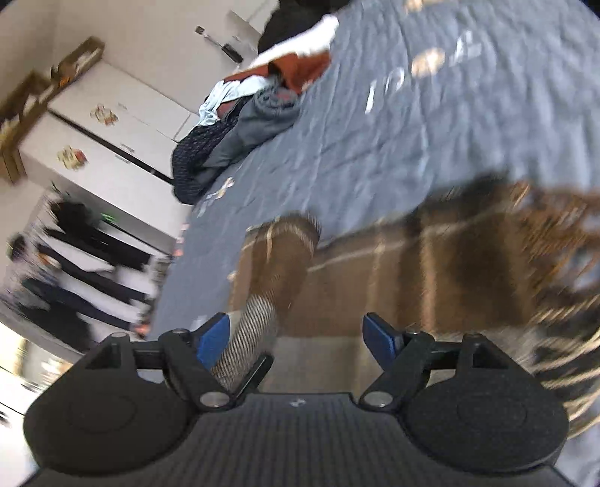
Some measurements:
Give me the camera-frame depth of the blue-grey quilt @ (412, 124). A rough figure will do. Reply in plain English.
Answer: The camera is separated from the blue-grey quilt @ (412, 124) by 27 cm.
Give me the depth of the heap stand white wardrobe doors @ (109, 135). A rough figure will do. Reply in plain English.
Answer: The camera is separated from the heap stand white wardrobe doors @ (109, 135) by 167 cm.
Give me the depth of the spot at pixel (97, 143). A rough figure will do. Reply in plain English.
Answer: The camera is separated from the spot at pixel (97, 143) by 164 cm.
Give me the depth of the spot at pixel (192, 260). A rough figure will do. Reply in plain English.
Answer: The camera is separated from the spot at pixel (192, 260) by 65 cm.
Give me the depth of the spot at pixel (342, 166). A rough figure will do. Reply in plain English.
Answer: The camera is separated from the spot at pixel (342, 166) by 34 cm.
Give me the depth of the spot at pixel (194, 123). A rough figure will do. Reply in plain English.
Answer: The camera is separated from the spot at pixel (194, 123) by 225 cm.
